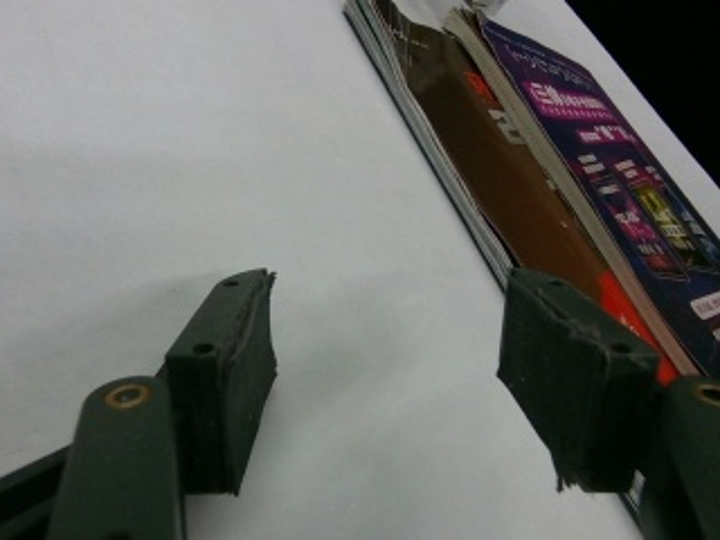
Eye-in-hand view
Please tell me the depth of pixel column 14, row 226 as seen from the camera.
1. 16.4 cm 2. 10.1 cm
2

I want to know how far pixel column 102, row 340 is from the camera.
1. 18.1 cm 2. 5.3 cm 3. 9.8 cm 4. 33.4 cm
3

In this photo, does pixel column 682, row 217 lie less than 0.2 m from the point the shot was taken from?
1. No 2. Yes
1

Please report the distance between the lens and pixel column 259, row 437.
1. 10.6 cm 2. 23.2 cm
1

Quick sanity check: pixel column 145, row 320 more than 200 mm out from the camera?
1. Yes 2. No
2

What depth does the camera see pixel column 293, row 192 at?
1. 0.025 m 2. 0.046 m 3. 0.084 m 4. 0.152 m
4

